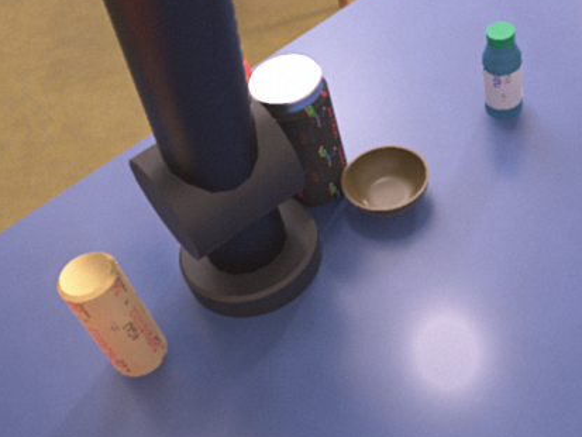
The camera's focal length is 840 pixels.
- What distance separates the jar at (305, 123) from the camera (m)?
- 0.816 metres
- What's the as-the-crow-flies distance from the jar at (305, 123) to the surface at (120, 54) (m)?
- 1.916 metres
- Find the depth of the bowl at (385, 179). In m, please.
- 0.908 metres
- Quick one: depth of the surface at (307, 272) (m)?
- 0.829 metres
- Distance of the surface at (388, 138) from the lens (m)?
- 0.954 metres
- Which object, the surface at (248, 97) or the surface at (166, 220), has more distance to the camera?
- the surface at (166, 220)
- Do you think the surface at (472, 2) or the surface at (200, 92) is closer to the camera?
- the surface at (200, 92)
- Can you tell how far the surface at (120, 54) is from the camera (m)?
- 2.613 metres
